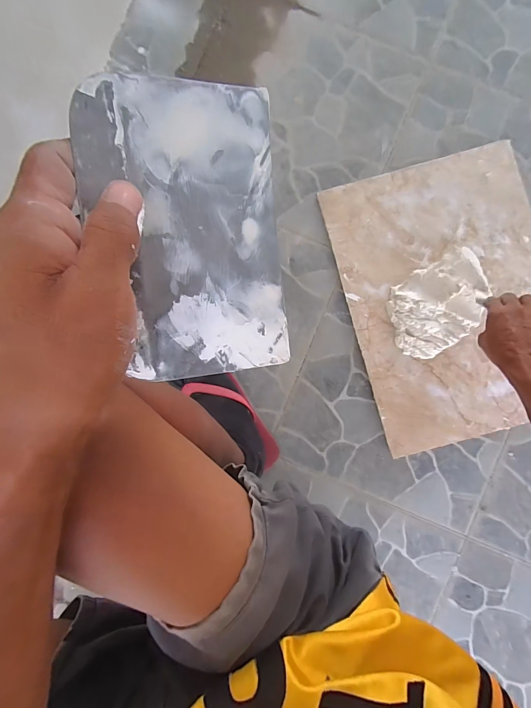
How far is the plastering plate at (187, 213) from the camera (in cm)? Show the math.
Edge pixels: (165, 76), (190, 376)
Physical size ≈ 15.2 cm
Apparent size = √((190 − 165)² + (376 − 76)²) = 301 px
Focal length ≈ 350 px
Depth = focal length × physical size / apparent size = 350 × 15.2 / 301 = 17.7 cm
